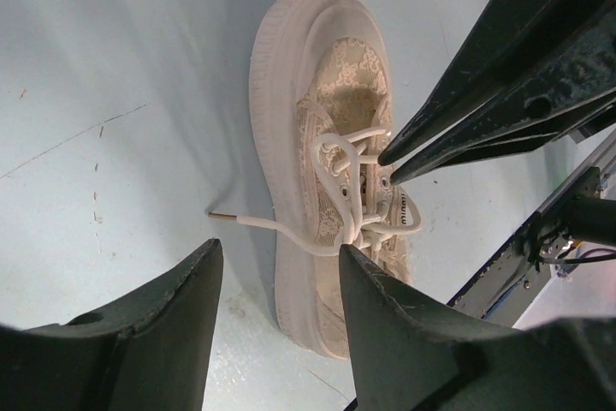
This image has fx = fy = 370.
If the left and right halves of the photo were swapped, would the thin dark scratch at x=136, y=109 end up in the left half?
no
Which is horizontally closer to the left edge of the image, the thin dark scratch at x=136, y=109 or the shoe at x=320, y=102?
the thin dark scratch
